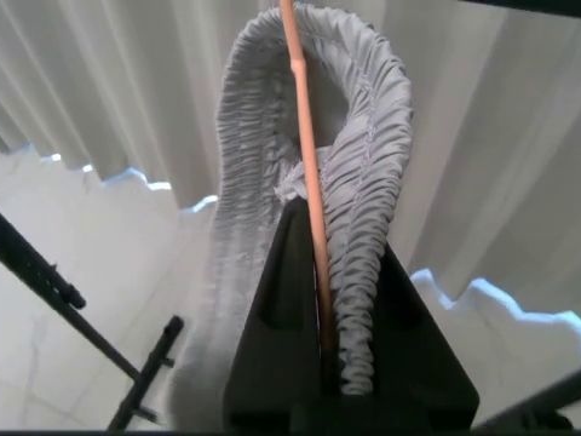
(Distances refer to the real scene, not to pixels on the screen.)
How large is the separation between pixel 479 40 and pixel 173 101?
809 millimetres

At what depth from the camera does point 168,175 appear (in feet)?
4.340

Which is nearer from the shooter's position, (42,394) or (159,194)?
(42,394)

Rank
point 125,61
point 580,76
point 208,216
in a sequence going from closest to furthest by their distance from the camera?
point 580,76 < point 125,61 < point 208,216

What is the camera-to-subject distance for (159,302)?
125.0 centimetres

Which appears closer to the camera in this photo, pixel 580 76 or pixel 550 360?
pixel 580 76

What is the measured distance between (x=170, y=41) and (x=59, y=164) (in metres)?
0.958

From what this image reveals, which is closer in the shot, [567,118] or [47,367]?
[567,118]

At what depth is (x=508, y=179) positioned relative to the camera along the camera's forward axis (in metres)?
0.885

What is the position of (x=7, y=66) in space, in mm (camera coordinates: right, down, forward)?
(-918, -494, 1241)

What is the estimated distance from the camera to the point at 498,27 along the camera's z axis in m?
0.677

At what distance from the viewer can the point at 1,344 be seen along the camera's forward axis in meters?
1.171

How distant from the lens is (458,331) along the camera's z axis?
1.188m

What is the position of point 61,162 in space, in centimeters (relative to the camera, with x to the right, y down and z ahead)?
(-97.3, -23.4, 163.4)

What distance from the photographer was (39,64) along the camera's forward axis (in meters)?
1.172

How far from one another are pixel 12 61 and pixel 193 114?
62.2 centimetres

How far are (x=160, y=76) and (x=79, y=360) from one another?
2.808ft

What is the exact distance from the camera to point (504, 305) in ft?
4.049

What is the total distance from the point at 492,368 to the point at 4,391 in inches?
54.87

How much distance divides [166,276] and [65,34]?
2.572 ft

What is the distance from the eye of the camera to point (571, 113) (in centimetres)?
73.1

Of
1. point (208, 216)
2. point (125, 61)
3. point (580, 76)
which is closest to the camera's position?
point (580, 76)

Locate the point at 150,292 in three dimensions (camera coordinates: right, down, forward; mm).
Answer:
(-458, 243, 1273)
